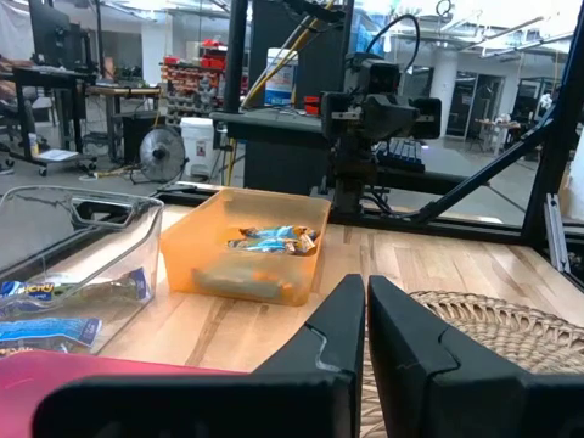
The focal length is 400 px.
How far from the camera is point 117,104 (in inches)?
170.65

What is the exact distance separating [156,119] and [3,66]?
1.453 meters

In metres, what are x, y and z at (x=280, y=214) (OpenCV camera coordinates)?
(-0.018, -0.007, 0.696)

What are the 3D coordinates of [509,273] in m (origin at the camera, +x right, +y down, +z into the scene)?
(0.344, 0.086, 0.592)

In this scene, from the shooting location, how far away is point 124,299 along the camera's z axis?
0.403 meters

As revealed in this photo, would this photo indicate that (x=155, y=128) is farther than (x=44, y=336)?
Yes

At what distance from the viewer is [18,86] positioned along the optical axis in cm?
398.6

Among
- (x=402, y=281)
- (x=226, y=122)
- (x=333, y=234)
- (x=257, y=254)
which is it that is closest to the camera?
(x=257, y=254)

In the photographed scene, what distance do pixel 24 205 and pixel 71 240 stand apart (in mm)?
73

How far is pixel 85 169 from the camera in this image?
13.426 ft

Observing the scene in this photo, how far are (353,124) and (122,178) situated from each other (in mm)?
3824

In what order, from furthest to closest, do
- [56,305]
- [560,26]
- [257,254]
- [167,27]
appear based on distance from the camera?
[167,27]
[560,26]
[257,254]
[56,305]

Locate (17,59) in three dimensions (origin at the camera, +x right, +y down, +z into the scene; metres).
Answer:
(-2.716, -1.593, 4.179)

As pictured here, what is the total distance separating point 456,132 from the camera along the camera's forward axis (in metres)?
4.396

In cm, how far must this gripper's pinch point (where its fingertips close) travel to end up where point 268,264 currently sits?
33.9

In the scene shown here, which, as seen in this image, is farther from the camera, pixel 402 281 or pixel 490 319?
pixel 402 281

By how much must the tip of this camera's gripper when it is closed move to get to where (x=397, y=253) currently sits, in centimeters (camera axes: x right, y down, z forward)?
(15.5, 3.8, 53.5)

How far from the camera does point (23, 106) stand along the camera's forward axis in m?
4.047

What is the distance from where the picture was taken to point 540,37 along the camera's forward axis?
12.929 feet

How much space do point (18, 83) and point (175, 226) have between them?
4469 millimetres

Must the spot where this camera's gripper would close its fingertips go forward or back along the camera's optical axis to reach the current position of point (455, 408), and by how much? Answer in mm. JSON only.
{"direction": "back", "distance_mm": 60}

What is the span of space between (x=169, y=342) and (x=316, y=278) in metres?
0.221

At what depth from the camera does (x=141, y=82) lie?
4.570 m

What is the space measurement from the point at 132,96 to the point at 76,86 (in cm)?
54.3

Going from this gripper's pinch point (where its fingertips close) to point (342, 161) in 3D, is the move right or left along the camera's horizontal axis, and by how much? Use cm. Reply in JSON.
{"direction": "right", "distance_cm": 7.4}

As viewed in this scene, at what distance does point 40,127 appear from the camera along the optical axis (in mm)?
4339
